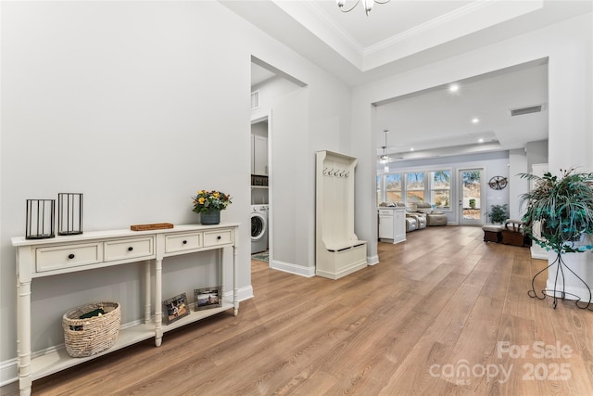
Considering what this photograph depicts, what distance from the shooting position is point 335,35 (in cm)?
345

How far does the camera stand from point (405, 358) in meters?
1.79

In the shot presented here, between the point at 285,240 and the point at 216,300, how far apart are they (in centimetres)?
172

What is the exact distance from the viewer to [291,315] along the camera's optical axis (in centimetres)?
246

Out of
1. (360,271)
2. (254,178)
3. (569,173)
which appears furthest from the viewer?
(254,178)

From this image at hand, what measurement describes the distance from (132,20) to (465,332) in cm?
352

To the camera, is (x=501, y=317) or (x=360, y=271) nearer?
(x=501, y=317)

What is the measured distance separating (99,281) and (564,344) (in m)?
3.35

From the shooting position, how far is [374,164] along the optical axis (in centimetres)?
438

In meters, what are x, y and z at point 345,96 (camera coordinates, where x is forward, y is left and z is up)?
(4.45, -0.80, 1.66)

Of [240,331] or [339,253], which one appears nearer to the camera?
[240,331]

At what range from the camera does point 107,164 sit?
6.31 feet

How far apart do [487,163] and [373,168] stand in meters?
8.49

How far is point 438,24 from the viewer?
330cm

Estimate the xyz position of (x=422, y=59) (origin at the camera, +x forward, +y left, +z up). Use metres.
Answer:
(3.67, -1.71, 1.87)

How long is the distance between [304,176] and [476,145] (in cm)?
905

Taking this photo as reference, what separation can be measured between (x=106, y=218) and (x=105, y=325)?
2.32 ft

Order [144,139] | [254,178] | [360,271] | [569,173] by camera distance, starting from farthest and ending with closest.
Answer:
[254,178]
[360,271]
[569,173]
[144,139]

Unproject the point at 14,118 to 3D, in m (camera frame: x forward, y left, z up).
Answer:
(1.58, 1.65, 0.47)

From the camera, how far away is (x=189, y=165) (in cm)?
239

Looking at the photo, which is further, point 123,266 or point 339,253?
point 339,253

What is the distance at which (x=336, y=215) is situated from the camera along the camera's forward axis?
13.4 feet

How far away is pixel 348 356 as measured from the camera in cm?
181
